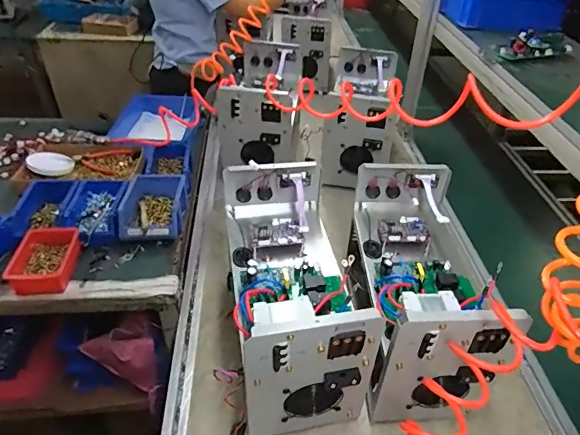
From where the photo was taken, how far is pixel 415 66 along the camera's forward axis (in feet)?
4.360

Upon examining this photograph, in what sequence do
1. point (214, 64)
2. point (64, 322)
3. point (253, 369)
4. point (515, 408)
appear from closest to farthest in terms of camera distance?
point (253, 369) < point (515, 408) < point (64, 322) < point (214, 64)

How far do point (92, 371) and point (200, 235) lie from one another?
0.396 m

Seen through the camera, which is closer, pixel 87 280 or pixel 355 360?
pixel 355 360

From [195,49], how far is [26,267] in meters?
1.027

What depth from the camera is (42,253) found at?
945mm

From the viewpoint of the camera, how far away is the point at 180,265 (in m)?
0.968

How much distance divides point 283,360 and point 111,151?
2.878ft

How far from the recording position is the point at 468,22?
1.123 metres

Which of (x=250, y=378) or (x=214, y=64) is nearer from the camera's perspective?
(x=250, y=378)

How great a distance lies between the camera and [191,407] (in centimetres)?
73.2

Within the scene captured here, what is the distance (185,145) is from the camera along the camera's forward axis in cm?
118.5

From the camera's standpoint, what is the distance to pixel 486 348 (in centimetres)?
57.5

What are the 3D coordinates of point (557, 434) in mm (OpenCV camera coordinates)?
(457, 370, 707)

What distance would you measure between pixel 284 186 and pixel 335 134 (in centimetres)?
35.8

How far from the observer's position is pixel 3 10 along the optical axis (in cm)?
211.8

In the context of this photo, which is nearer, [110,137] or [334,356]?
[334,356]

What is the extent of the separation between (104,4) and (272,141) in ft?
5.394

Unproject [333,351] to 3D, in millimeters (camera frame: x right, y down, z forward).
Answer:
(58, 175, 566)

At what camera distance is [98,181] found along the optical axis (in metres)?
1.074

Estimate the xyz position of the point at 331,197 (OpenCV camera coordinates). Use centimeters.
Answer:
(11.6, -5.5, 119.4)

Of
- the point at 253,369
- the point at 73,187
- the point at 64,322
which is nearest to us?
the point at 253,369

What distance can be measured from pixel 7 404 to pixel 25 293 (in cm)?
43.3
